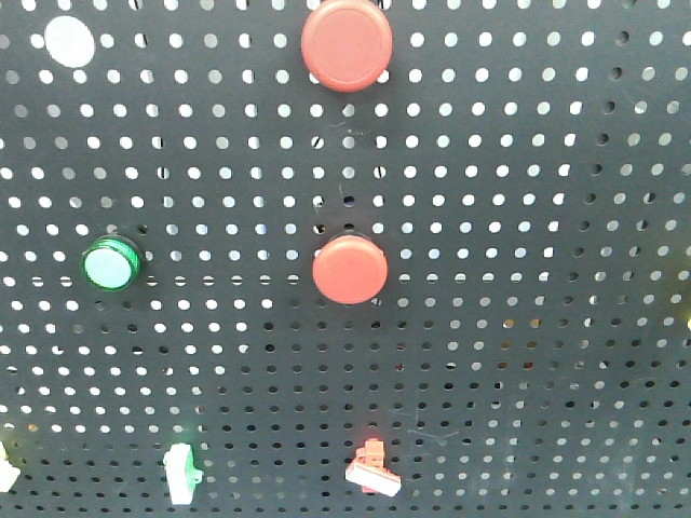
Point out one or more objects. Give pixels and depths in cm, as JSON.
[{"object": "black perforated pegboard panel", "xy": [456, 282], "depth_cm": 30.0}]
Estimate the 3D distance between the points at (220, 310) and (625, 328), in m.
0.241
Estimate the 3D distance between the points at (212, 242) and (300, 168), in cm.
6.4
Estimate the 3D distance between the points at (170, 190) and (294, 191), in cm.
6.4
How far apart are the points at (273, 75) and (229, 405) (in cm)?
20.5
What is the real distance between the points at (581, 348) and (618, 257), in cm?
6.3
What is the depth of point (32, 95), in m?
0.253
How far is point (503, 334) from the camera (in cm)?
32.0
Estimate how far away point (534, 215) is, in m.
0.285
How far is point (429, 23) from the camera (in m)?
0.243
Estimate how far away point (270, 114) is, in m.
0.259
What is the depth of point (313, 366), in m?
0.327
